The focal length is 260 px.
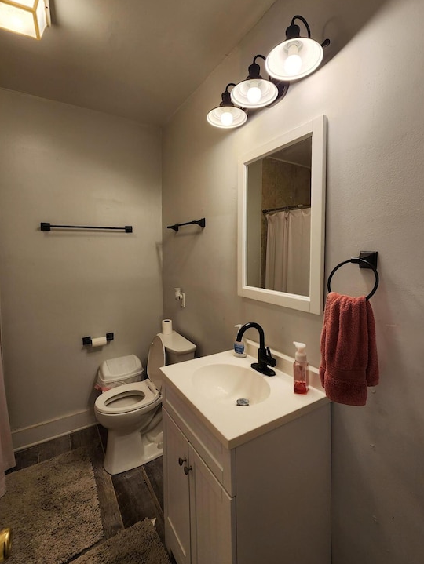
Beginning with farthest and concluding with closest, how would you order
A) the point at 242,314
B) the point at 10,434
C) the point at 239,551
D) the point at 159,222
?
1. the point at 159,222
2. the point at 10,434
3. the point at 242,314
4. the point at 239,551

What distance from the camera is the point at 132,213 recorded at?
7.72ft

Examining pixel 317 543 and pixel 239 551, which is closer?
pixel 239 551

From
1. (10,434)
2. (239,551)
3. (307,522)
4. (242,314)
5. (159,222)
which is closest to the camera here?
(239,551)

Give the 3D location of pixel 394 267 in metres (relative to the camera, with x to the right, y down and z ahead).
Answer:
(0.59, -0.05, 0.81)

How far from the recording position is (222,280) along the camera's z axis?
166 centimetres

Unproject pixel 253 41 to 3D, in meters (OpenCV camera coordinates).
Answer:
(0.21, -1.22, 1.22)

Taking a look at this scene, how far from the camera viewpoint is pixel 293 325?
3.92 feet

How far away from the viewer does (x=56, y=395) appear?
2.22 m

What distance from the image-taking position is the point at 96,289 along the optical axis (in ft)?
7.48

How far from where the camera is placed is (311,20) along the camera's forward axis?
0.95m

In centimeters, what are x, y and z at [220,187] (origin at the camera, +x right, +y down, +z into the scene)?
(6, -60, 161)

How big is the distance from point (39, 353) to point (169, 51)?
2.24m

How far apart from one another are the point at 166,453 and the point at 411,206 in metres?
1.43

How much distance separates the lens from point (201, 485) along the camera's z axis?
102cm

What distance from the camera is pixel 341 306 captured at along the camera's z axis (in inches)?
33.2

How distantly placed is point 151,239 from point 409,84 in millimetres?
2102

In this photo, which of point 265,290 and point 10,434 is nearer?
point 265,290

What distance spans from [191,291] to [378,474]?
1.45 meters

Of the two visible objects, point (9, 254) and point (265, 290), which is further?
point (9, 254)

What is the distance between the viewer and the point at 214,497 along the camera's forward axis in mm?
928

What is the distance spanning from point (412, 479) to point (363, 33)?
1.46 meters

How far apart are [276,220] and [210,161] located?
0.71 m
